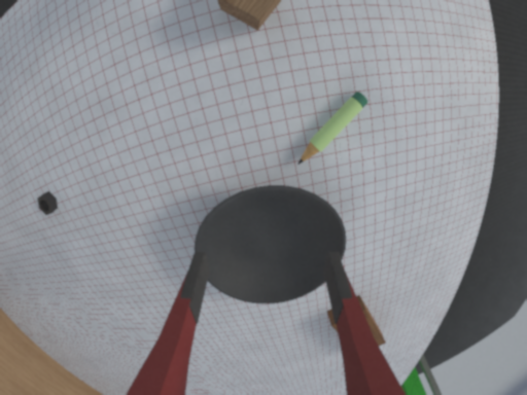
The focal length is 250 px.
Before approaching the marker, how far must I move horizontally and vertically to be lined up in mm?
61 millimeters to the right, 49 millimeters up
aligned with the bowl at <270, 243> within 41 millimeters? (yes/no)
no
Before approaching point <74, 284>, how far must I move horizontally and vertically to be lined up in mm?
311 millimeters to the left, 178 millimeters down
am I lined up on point <217, 207> to within 20 millimeters
(yes/no)
no
The nut on the left side of the tool? (yes/no)
yes
how far r the fingers from point <196, 23>
Answer in mm.
200 millimeters
